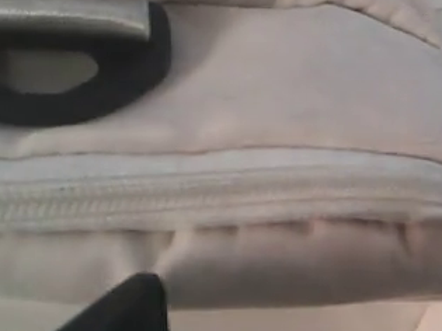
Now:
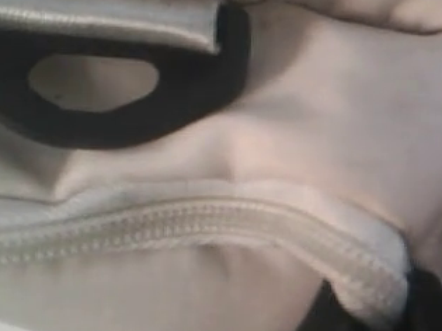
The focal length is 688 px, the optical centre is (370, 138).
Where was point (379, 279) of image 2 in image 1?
moved
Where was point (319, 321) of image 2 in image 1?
on the gripper
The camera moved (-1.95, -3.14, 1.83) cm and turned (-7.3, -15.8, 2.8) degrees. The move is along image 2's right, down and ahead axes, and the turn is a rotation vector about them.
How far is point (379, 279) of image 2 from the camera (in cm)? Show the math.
In image 1: it moved, so can't triangulate
Depth: about 10.3 cm
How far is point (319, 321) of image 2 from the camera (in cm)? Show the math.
In image 1: it moves with the camera, so can't triangulate
Depth: about 9.7 cm
